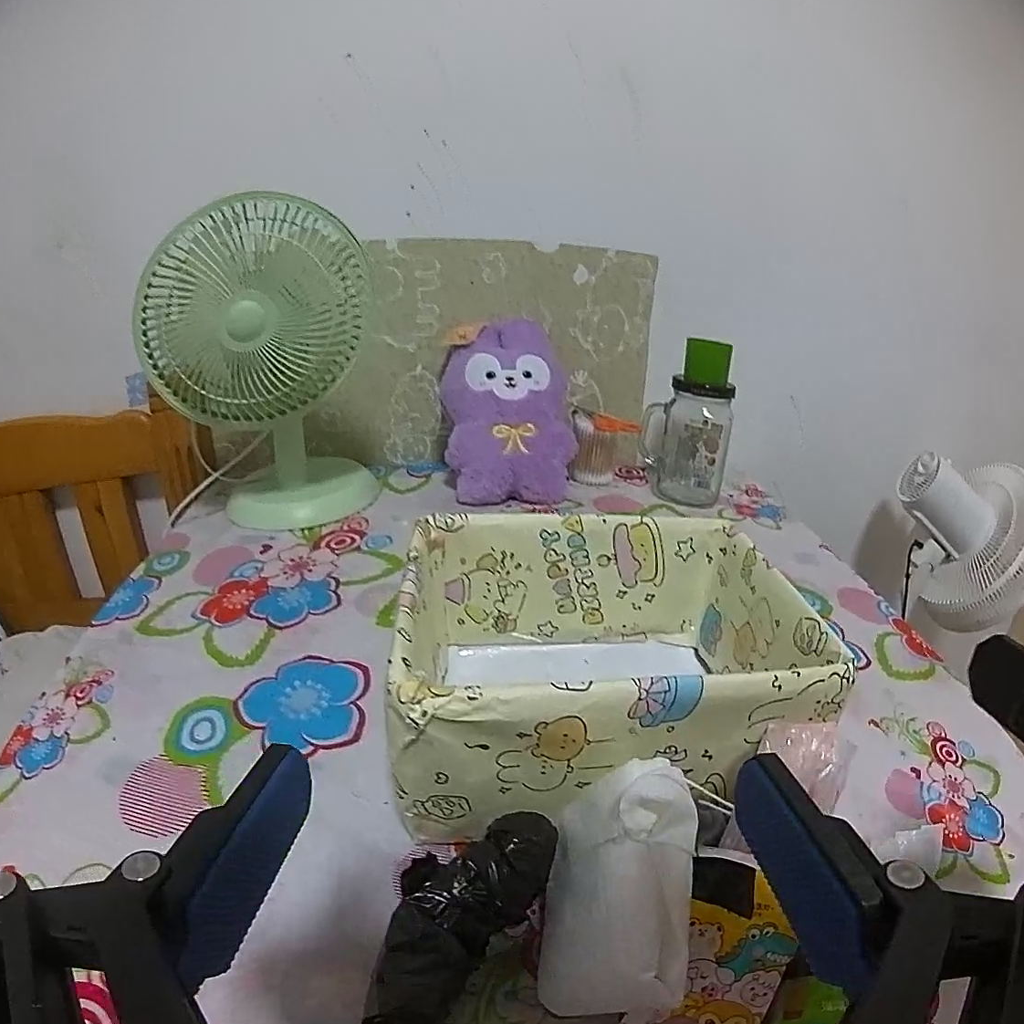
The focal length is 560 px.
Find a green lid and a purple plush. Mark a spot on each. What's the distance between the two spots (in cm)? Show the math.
Green lid: pixel (708, 359), depth ≈ 54.1 cm
Purple plush: pixel (511, 444), depth ≈ 56.4 cm
Difference in the image plane ≈ 23.2 cm
Depth difference = 56.4 − 54.1 = 2.3 cm
Distance = √(difference in the image plane² + depth difference²) = √(23.2² + 2.3²) = 23.3 cm
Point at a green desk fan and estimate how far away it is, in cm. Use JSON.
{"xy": [252, 300], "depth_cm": 37.1}
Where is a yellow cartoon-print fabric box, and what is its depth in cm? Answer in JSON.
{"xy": [475, 754], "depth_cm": 20.4}
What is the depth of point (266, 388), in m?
0.426
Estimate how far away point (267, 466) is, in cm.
60.8
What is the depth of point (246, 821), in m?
0.081
